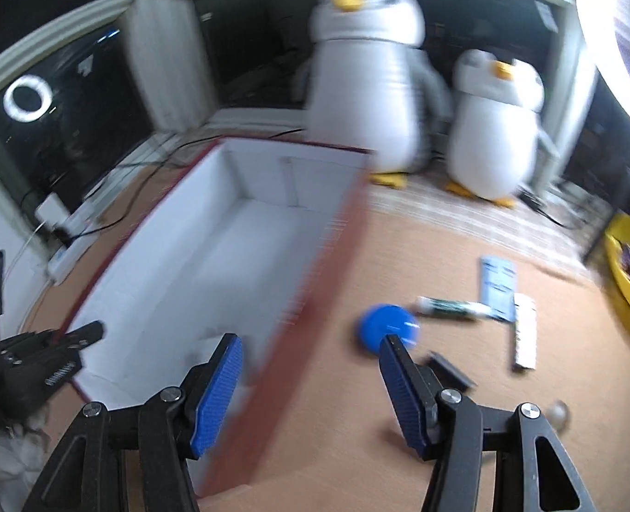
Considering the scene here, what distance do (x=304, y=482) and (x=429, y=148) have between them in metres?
0.42

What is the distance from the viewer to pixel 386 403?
0.22 metres

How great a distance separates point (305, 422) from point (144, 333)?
0.20 m

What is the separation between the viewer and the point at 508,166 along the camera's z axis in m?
0.29

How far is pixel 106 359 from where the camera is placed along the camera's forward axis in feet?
0.71

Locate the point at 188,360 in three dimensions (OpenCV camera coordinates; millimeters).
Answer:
(-127, 104, 251)

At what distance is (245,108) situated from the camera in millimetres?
550

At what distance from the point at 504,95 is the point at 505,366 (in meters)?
0.30

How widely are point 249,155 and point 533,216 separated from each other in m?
0.41

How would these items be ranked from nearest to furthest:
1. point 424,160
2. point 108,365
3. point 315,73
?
point 108,365, point 315,73, point 424,160

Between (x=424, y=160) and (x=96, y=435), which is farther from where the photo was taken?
(x=424, y=160)

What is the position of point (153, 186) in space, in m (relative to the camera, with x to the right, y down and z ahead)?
(-0.292, -0.130, 0.449)

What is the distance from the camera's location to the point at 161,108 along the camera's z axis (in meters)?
0.51

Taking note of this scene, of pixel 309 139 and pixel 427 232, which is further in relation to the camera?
pixel 309 139

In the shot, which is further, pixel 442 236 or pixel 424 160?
pixel 424 160

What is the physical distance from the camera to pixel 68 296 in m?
0.32

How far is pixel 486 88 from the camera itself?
0.811ft

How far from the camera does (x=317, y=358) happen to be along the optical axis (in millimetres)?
247

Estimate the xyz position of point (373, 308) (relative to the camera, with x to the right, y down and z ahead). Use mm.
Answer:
(54, 49, 258)

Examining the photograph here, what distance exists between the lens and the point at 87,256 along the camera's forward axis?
0.36m

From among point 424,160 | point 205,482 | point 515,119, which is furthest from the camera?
point 424,160

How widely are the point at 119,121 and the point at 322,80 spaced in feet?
1.47

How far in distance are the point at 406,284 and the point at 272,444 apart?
202mm
